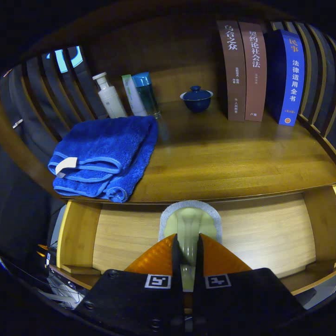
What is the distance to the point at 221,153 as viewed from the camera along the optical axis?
230 mm

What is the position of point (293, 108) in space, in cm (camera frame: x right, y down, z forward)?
(23.5, -13.9, 19.9)

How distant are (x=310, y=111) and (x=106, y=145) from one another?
0.398 meters

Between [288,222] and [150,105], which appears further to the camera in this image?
[150,105]

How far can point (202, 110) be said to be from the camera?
327 millimetres

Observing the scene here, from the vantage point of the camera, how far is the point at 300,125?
0.755 ft

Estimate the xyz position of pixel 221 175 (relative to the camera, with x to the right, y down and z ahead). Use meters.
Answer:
(0.073, 0.012, 0.200)

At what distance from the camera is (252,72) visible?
183mm

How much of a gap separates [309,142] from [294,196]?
0.138m

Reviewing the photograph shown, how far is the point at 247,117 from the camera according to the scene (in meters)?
0.268

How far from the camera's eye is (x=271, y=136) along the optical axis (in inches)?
9.03

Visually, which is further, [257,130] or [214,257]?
[257,130]

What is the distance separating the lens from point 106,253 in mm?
272

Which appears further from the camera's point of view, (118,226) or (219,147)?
(118,226)

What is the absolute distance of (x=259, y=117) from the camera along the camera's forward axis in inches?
10.13

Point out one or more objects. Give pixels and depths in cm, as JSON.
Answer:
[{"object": "blue-capped bottle", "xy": [145, 93], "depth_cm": 30.0}, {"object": "dark blue lidded cup", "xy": [196, 98], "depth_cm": 29.0}, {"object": "white pump bottle", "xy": [110, 96], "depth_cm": 30.7}]

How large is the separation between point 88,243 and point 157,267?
296 millimetres

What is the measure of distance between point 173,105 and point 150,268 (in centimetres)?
42.1
